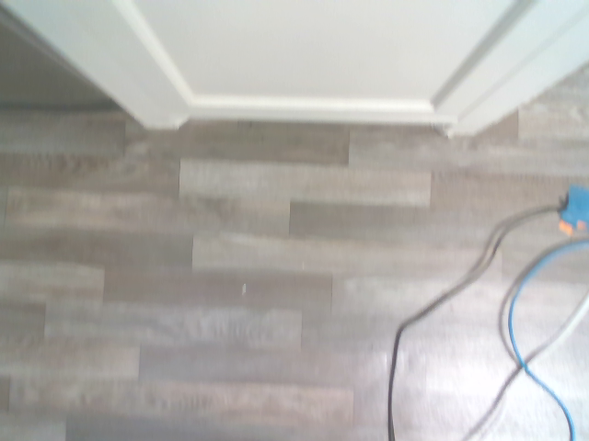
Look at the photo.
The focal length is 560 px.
Input: Guess how far the point at (408, 114) is from the lens. Report lengths in centimetres. Roughly is fine. Use a full sentence.
Output: The point at (408, 114) appears at a camera distance of 84 cm.
Input: Give me the range from the camera to the grey plank floor at (239, 277). Report lengths in centimetres. Roughly is fine. Use a full sentence. It may not be in the frame, in which case answer 'null'.
Output: The scene depth at the grey plank floor at (239, 277) is 97 cm.
Input: Which is farther from the spot the photo was taken from, the point at (477, 277) or the point at (93, 75)? Use a full sentence.
Output: Seen from the camera, of the point at (477, 277) and the point at (93, 75) the further one is the point at (477, 277).
